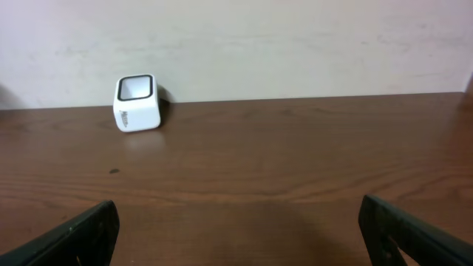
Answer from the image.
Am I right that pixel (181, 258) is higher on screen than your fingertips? no
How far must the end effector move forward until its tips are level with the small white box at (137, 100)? around 38.2 centimeters
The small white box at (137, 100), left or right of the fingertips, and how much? 19.5 centimeters left
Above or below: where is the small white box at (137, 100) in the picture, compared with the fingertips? above
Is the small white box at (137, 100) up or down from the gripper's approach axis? down
